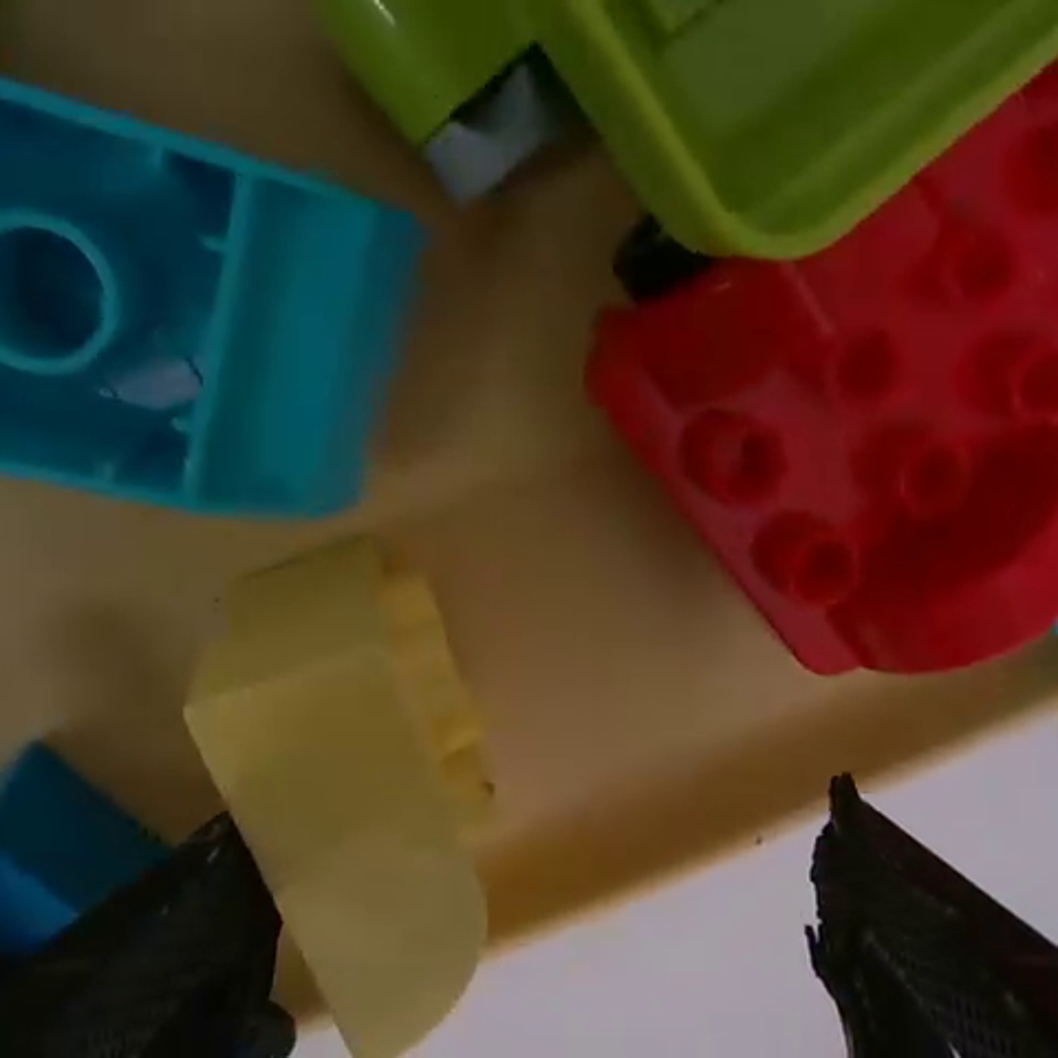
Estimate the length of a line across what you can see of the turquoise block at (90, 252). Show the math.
Physical size ≈ 3.1 cm
Edge pixels: (33, 474), (125, 120)
Apparent size = √((125 - 33)² + (474 - 120)²) = 366 px
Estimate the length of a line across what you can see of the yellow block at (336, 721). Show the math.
Physical size ≈ 5.4 cm
Edge pixels: (272, 569), (455, 1004)
Apparent size = √((455 - 272)² + (1004 - 569)²) = 472 px
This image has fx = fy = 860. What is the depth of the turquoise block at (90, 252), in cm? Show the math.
Distance from the camera = focal length × physical size / apparent size = 860 × 3.1 / 366 = 7.3 cm
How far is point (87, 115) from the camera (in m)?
0.069
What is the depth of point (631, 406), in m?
0.092
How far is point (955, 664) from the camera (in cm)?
9.6
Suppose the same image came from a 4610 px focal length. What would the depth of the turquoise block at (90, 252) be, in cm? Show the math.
Distance from the camera = focal length × physical size / apparent size = 4610 × 3.1 / 366 = 39.0 cm
